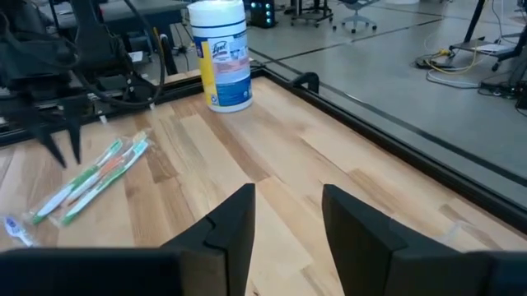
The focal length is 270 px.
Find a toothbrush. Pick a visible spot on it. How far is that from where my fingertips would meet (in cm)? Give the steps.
Where the fingertips would meet: pixel (289, 194), depth ≈ 10.9 cm
Toothbrush: pixel (132, 156), depth ≈ 48.0 cm
Forward = object depth − fingertip depth = 48.0 − 10.9 = 37.1 cm
Right of the fingertips ≈ -24.5 cm
Down from the fingertips ≈ -0.5 cm
Total distance = √(forward² + right² + down²) = √(37.1² + (-24.5)² + (-0.5)²) = 44.5 cm
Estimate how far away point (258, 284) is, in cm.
28.3
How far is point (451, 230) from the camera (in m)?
0.320
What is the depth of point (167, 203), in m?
0.385
